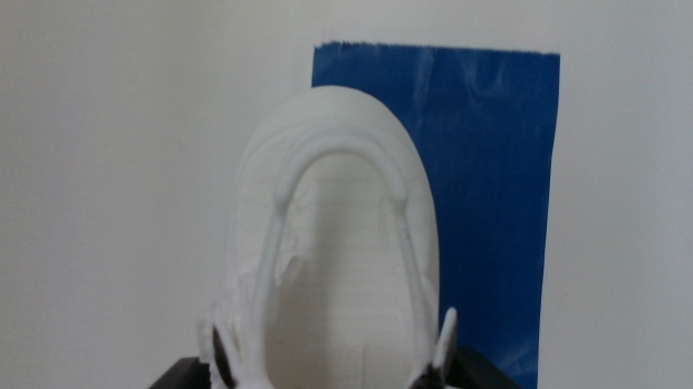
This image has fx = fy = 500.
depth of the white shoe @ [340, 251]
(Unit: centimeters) The white shoe @ [340, 251] sits about 23.5 cm away.
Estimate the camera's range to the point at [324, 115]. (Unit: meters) It's 0.234 m away.
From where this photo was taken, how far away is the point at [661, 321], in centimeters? Close to 20.2 cm.
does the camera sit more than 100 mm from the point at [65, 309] yes
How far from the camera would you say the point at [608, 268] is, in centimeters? The depth is 20.4 cm.
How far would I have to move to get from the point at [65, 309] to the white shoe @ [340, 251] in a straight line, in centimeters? Roughly 11.9 cm in a straight line.
